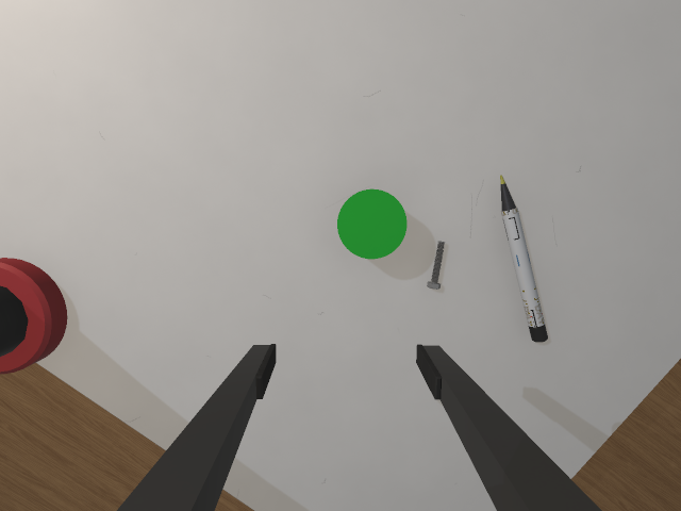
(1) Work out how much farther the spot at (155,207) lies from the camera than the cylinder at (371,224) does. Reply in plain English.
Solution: Relative to the cylinder at (371,224), the spot at (155,207) is further back by 1.6 inches.
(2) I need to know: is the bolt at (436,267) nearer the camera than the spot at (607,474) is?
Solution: yes
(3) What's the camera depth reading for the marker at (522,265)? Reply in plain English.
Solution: The marker at (522,265) appears at a camera distance of 11.6 inches.
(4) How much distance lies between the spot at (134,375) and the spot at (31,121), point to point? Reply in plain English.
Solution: The actual distance between the spot at (134,375) and the spot at (31,121) is close to 8.4 inches.
